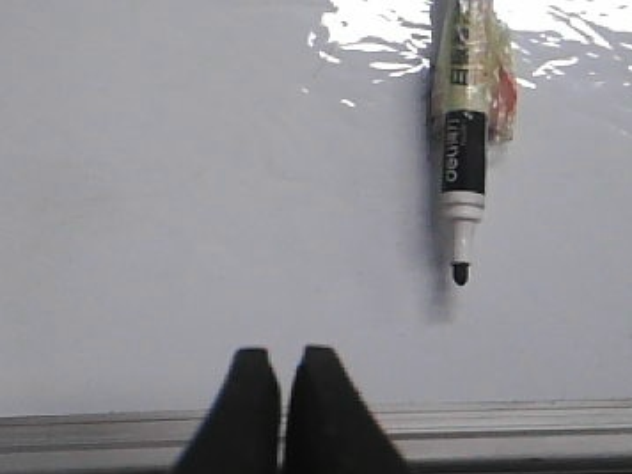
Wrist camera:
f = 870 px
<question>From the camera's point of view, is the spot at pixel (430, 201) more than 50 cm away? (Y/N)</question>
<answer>N</answer>
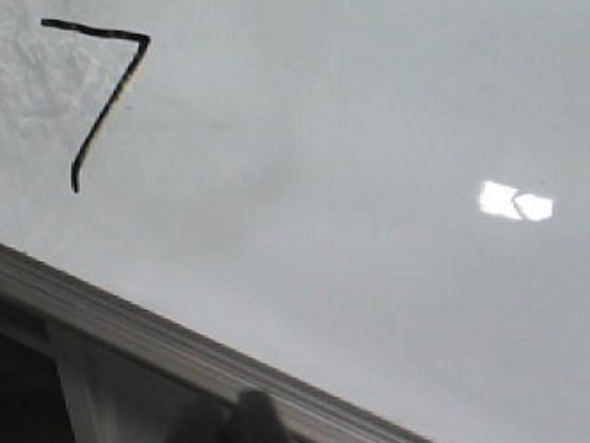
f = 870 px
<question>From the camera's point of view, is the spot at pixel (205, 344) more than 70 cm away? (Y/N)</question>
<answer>N</answer>
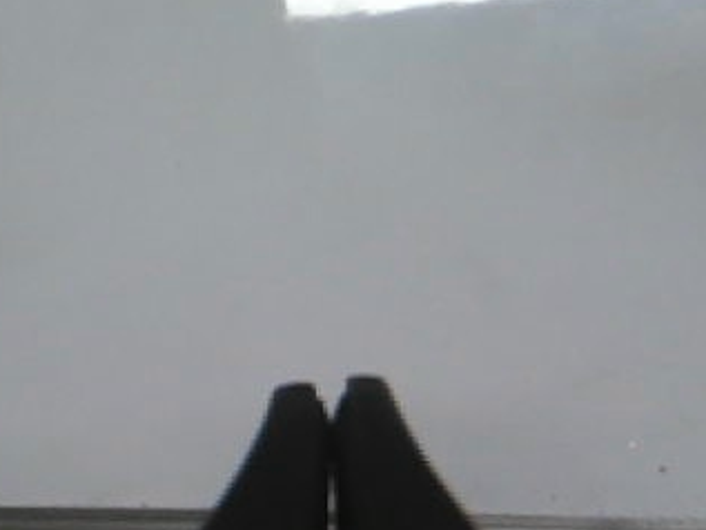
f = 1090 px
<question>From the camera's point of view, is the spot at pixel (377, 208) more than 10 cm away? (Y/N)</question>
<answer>Y</answer>
